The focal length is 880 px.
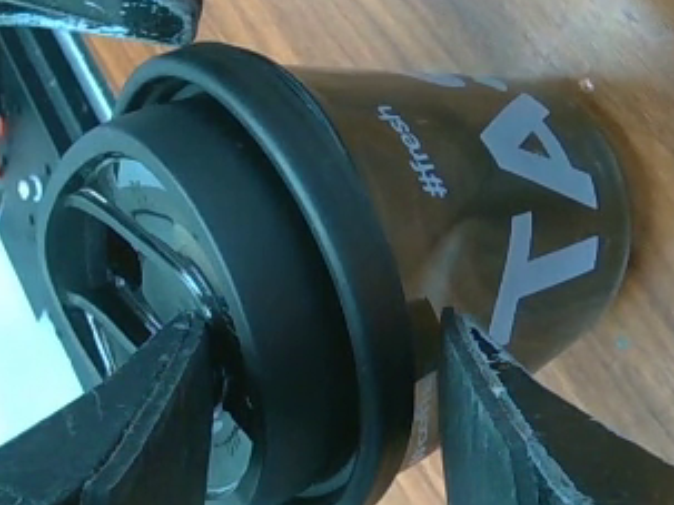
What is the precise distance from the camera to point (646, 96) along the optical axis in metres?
0.19

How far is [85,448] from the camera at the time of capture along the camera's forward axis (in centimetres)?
8.7

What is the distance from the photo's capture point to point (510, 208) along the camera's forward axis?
0.15 m

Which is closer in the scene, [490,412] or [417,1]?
[490,412]

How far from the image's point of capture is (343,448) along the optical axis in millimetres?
137

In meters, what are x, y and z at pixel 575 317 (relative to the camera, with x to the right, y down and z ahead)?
(0.048, 0.013, 0.177)

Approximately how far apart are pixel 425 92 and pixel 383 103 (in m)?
0.02

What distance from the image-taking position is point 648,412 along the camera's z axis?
207 millimetres

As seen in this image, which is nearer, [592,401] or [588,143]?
[588,143]

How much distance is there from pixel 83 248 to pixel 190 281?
0.04 m

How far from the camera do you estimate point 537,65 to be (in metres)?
0.21

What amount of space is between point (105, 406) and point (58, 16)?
0.07 metres

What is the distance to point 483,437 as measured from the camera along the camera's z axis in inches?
3.59

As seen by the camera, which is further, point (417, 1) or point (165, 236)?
point (417, 1)

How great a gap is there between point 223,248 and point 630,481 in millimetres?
66

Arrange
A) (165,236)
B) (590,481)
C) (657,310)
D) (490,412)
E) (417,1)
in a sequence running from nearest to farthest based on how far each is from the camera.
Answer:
(590,481) → (490,412) → (165,236) → (657,310) → (417,1)

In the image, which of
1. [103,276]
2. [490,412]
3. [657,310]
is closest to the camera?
[490,412]

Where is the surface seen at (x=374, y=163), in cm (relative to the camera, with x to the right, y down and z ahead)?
(0.6, -1.4, 13.4)

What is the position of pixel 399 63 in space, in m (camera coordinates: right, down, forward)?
(0.018, -0.053, 0.245)

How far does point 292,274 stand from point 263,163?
0.059 ft

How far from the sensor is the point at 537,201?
0.529 feet

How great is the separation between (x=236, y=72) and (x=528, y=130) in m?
0.06

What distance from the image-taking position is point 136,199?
0.15m
